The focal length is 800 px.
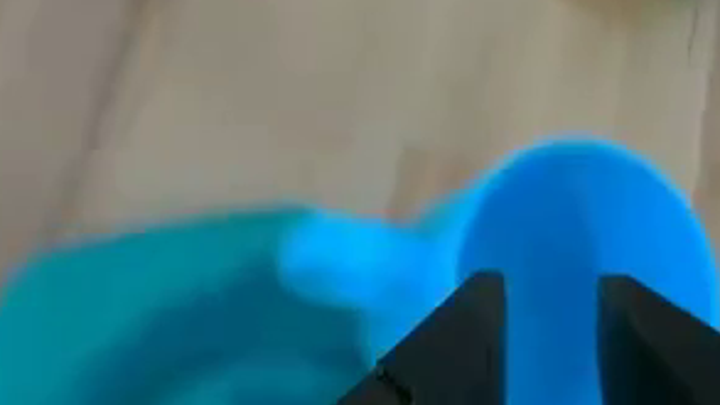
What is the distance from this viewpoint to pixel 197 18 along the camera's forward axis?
0.301 metres

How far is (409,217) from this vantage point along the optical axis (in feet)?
1.018

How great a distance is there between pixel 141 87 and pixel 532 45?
163 millimetres

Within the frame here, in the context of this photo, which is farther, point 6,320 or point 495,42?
point 495,42

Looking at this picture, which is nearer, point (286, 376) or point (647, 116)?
point (286, 376)

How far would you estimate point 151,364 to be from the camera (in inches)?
9.91

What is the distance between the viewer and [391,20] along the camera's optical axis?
1.067 feet

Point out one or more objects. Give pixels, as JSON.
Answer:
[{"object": "blue cup", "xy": [586, 271]}]

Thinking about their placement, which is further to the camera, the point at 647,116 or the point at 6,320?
the point at 647,116

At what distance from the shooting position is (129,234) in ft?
0.894

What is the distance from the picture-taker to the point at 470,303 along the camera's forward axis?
9.3 cm

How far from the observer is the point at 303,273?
27.3 cm

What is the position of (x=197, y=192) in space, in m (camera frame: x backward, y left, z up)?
(-0.288, 0.055, 0.004)

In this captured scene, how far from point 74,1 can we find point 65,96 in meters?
0.035

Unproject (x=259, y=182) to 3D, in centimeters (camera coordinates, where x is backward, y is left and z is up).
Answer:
(-29.6, 3.5, 0.7)

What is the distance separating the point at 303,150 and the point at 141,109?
58 mm

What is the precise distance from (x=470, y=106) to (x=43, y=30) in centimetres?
15.9

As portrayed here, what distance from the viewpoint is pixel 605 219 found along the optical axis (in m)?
0.244
